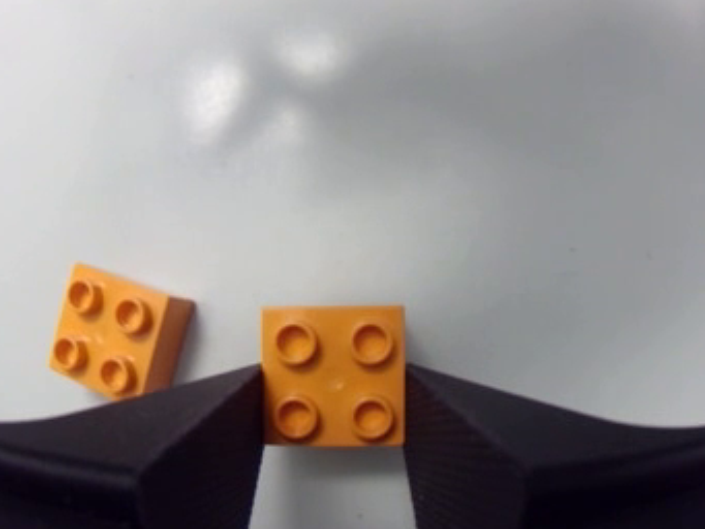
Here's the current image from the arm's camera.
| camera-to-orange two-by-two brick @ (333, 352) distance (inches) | 4.1 |
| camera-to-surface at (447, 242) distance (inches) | 5.1 |
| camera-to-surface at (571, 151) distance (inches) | 5.2 |
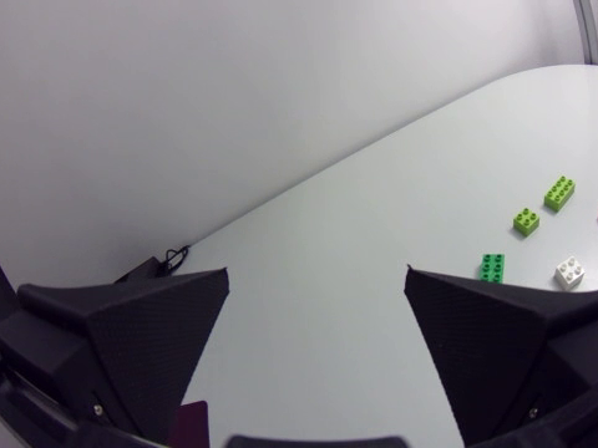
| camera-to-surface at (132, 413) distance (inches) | 1.9 |
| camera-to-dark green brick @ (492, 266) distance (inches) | 11.8 |
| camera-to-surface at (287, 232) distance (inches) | 25.2 |
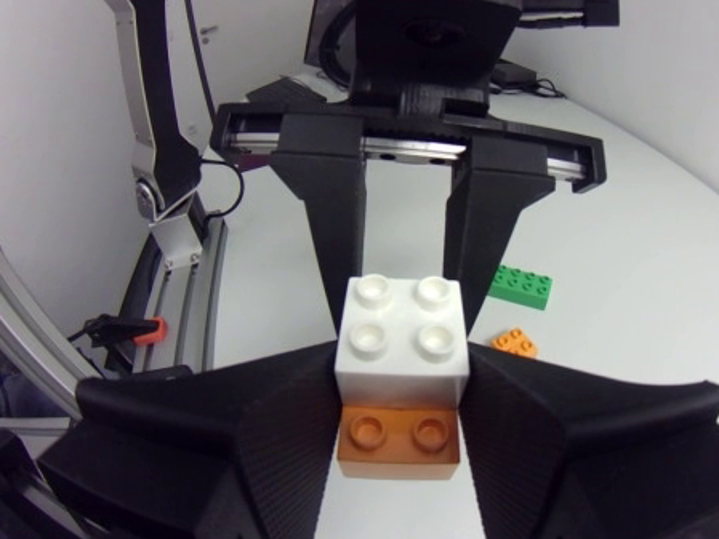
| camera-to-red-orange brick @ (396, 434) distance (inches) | 3.4 |
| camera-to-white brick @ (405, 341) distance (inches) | 3.4 |
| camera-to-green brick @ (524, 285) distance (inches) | 13.4 |
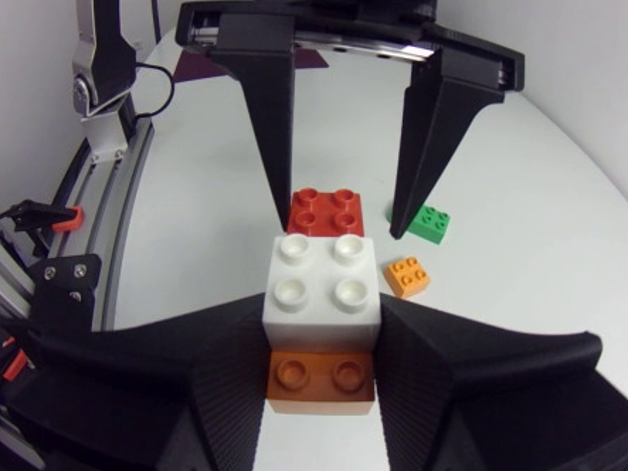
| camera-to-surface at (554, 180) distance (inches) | 17.3 |
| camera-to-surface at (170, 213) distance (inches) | 13.7 |
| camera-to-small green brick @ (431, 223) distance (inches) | 13.2 |
